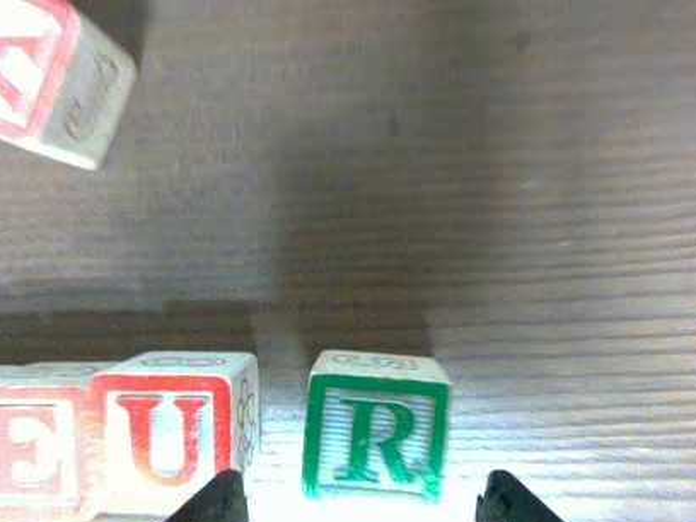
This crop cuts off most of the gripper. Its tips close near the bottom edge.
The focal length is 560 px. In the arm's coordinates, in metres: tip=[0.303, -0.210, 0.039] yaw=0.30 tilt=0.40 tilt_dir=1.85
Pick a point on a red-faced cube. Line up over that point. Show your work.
Red-faced cube: pixel (29, 442)
Where the gripper would land: (351, 461)
Offset right in the image ≈ -0.069 m
Offset up in the image ≈ 0.004 m
Image right, in the arm's axes = (cos(yaw), sin(yaw)) = (cos(0.30), sin(0.30)) = (0.955, 0.296)
Image up, in the arm's axes = (-sin(yaw), cos(yaw)) = (-0.296, 0.955)
Move = offset right × image right + offset up × image up = -0.069 × (0.955, 0.296) + 0.004 × (-0.296, 0.955) = (-0.067, -0.017) m
Target = tip + move = (0.303, -0.210) + (-0.067, -0.017) = (0.236, -0.227) m
Length of the move = √((-0.067)² + (-0.017)²) = 0.069 m
Lined up already (within 0.02 m)? 0.069 ≥ 0.02, so no
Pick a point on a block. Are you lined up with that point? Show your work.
Block: pixel (377, 393)
Where the gripper would land: (351, 461)
Offset right in the image ≈ 0.006 m
Offset up in the image ≈ 0.015 m
Image right, in the arm's axes = (cos(yaw), sin(yaw)) = (cos(0.30), sin(0.30)) = (0.955, 0.296)
Image up, in the arm's axes = (-sin(yaw), cos(yaw)) = (-0.296, 0.955)
Move = offset right × image right + offset up × image up = 0.006 × (0.955, 0.296) + 0.015 × (-0.296, 0.955) = (0.001, 0.016) m
Target = tip + move = (0.303, -0.210) + (0.001, 0.016) = (0.304, -0.194) m
Length of the move = √(0.001² + 0.016²) = 0.016 m
Lined up (within 0.02 m)? 0.016 < 0.02, so yes
